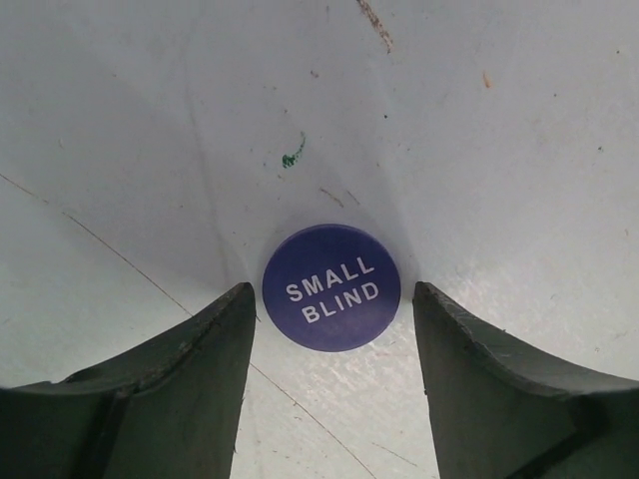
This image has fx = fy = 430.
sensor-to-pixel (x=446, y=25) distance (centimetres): 12.3
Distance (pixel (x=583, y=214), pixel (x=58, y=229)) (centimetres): 17.7
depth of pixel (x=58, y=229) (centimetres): 14.9
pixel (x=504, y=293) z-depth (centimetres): 14.9
